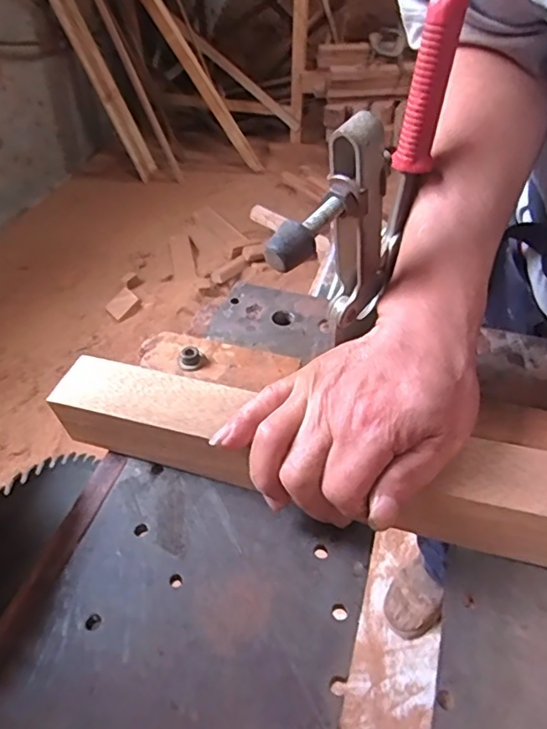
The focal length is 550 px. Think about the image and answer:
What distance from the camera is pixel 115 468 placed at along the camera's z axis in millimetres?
354

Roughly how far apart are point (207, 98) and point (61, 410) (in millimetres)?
2133

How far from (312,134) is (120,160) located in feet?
2.749

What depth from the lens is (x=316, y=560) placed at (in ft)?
1.018

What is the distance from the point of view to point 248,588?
0.299 metres

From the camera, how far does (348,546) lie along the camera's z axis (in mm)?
315

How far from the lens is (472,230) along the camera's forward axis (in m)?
0.315

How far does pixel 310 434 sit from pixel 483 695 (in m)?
0.147

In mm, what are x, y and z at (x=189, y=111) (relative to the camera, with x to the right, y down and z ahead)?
(-378, -1144, 2453)

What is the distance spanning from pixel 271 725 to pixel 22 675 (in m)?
0.125

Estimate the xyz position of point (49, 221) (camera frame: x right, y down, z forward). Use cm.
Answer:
(-84.9, -54.4, 207.4)

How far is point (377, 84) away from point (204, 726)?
7.116ft

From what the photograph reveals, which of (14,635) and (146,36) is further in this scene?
(146,36)

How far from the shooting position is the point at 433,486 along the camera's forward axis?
28.4 centimetres

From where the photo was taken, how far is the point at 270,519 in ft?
1.075

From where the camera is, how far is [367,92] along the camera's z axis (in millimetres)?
2032

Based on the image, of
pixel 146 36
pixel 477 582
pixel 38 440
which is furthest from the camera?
pixel 146 36

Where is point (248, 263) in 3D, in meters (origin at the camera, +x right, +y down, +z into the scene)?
(-0.081, -0.330, 1.774)

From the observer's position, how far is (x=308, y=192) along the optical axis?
6.967 feet

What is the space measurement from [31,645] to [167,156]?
2.290 metres

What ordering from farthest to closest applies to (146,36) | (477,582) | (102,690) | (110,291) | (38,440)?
(146,36), (110,291), (38,440), (477,582), (102,690)

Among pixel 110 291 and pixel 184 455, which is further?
pixel 110 291

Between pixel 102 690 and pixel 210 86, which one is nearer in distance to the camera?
pixel 102 690
